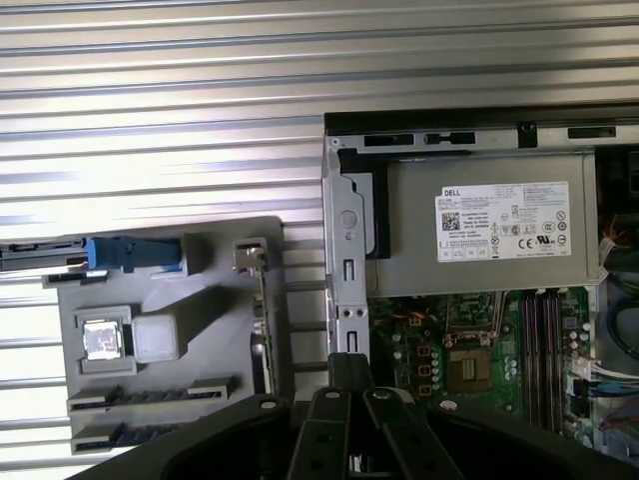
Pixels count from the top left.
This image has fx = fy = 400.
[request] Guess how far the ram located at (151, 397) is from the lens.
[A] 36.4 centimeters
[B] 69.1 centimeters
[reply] A
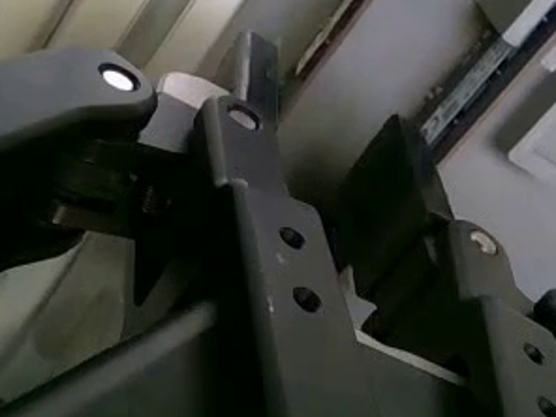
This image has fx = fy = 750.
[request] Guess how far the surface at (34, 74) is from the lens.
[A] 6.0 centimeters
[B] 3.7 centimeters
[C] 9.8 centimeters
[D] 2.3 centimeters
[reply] C
